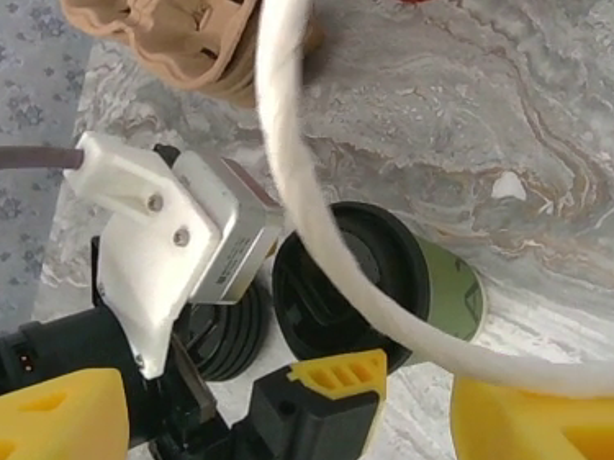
In the pointing direction, the distance still to close between the jaws and the dark olive-green paper cup at (455, 293) is 0.209 m.
The TCP must translate sideways to align with the dark olive-green paper cup at (455, 293), by 0.094 m right.
